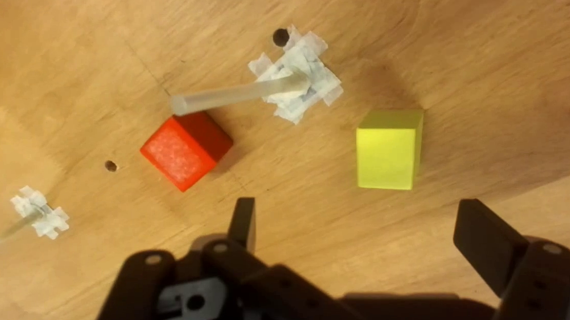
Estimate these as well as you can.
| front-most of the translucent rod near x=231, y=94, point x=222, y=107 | the translucent rod near x=231, y=94 |
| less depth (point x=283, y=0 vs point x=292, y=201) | point x=283, y=0 |
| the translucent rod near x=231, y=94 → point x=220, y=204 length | 5.2 inches |
